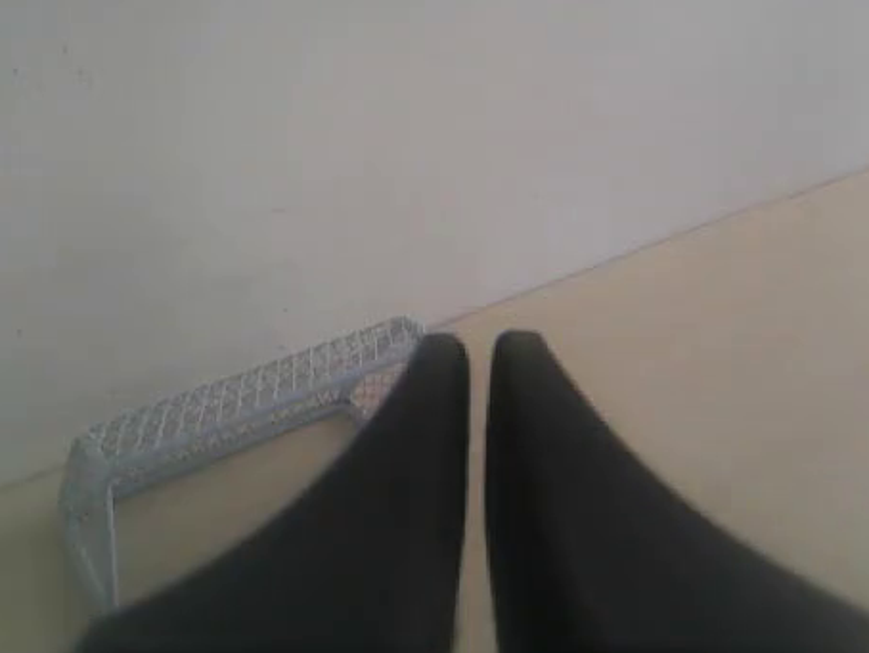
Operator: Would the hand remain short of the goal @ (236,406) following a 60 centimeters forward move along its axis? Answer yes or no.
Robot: no
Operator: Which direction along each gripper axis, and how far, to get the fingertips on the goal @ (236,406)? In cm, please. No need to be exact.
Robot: Measured from the fingertips in the tool frame, the goal @ (236,406) lies 13 centimeters left, 21 centimeters down and 33 centimeters forward.
